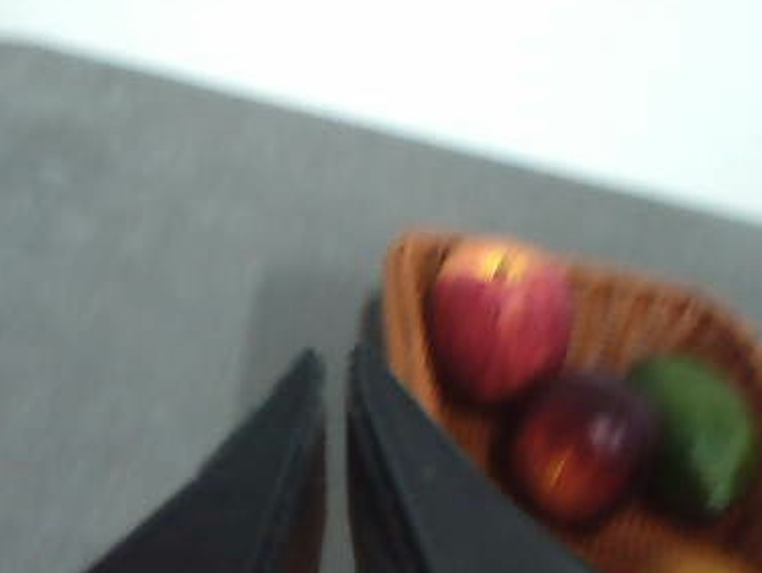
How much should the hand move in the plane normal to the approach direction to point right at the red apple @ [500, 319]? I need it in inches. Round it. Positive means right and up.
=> [3, -6]
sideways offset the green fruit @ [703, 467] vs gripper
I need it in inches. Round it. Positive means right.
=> 6
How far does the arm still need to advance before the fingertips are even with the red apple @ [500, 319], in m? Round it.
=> 0.26
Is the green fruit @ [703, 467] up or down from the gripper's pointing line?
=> down
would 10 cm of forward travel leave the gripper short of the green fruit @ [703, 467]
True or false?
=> true
